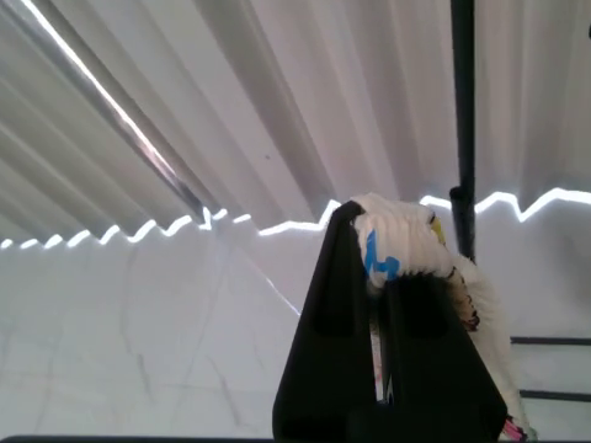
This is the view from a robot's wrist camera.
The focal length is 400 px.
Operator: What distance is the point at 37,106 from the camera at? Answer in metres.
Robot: About 1.377 metres
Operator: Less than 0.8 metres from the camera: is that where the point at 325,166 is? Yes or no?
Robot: No
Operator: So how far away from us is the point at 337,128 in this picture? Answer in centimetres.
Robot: About 134.7 centimetres
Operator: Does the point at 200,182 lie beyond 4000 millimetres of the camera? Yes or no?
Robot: No
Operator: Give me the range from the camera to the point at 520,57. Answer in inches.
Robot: About 36.0 inches
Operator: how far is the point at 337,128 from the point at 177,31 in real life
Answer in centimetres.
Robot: About 55.8 centimetres
